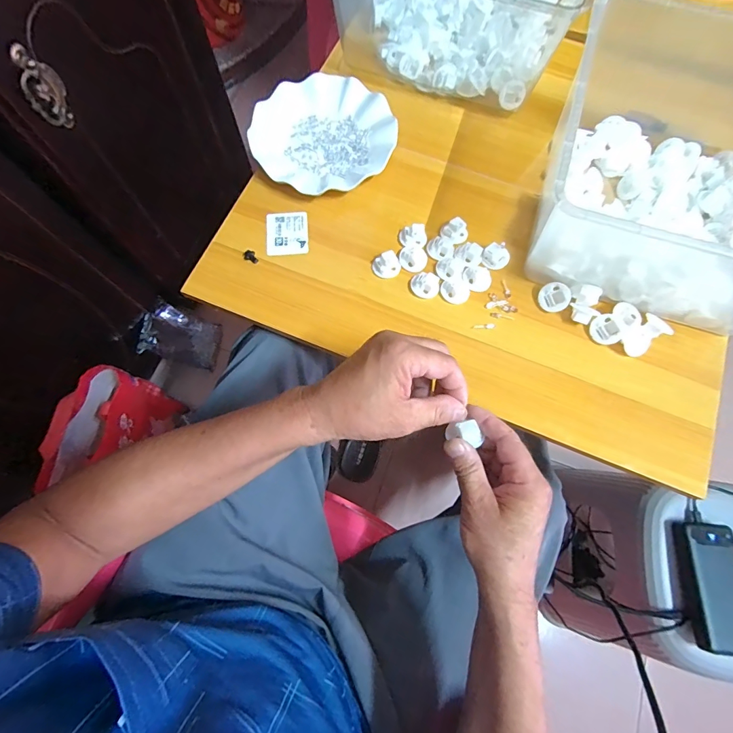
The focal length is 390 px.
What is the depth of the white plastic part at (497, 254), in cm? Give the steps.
Endpoints: (481, 256), (510, 256)
Actual span: about 3.4 cm
Span in pixels = 510 - 481 = 29 px
Depth = focal length * actual span / span in pixels = 390 * 3.4 / 29 = 45.7 cm
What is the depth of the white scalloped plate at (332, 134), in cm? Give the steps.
Endpoints: (247, 133), (398, 133)
Actual span: about 19.7 cm
Span in pixels = 398 - 247 = 151 px
Depth = focal length * actual span / span in pixels = 390 * 19.7 / 151 = 50.9 cm
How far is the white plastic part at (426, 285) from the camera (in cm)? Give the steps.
Endpoints: (409, 285), (439, 285)
Actual span: about 3.5 cm
Span in pixels = 439 - 409 = 30 px
Depth = focal length * actual span / span in pixels = 390 * 3.5 / 30 = 45.5 cm
